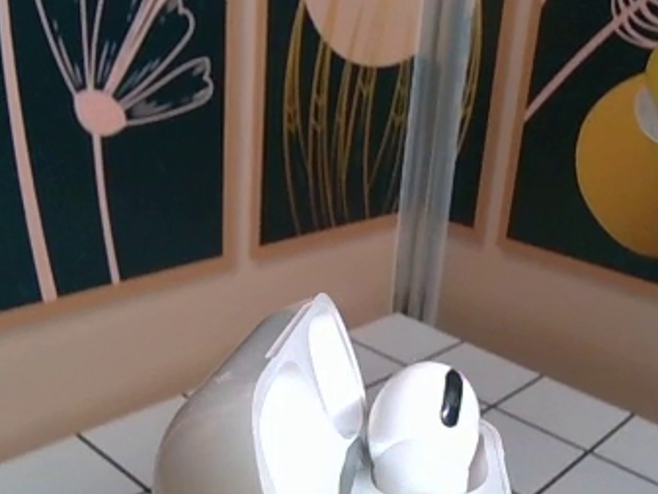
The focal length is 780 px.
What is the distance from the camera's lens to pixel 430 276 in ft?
2.964

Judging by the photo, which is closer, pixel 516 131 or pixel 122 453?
pixel 122 453

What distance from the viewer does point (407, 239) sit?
89.7 centimetres

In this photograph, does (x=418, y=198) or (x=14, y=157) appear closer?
(x=14, y=157)

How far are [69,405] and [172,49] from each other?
0.952 ft

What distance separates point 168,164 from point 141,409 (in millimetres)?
213

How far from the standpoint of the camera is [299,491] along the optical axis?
7.1 centimetres

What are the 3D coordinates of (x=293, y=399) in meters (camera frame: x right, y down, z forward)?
(-0.004, 0.016, 0.080)

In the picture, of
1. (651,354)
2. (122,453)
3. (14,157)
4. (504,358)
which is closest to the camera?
(14,157)

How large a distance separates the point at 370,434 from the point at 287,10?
0.635m

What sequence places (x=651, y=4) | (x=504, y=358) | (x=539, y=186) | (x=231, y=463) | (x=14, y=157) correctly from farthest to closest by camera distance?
1. (x=504, y=358)
2. (x=539, y=186)
3. (x=651, y=4)
4. (x=14, y=157)
5. (x=231, y=463)

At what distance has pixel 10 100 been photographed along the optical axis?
538 mm

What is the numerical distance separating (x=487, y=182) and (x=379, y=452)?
77.2cm

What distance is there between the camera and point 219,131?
67.0cm

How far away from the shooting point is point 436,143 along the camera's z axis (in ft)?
2.812

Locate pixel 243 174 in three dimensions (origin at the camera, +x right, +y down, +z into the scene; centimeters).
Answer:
(-7.4, -6.3, 70.0)

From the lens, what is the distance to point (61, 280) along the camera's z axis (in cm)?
59.8

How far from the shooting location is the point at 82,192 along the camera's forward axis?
592mm

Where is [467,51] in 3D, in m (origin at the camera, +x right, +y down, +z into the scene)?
(0.147, -0.206, 0.825)

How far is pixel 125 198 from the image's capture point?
620 mm

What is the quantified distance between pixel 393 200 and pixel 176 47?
33.1 cm

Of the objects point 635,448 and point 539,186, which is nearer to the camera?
point 635,448

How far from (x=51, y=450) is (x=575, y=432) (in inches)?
17.17
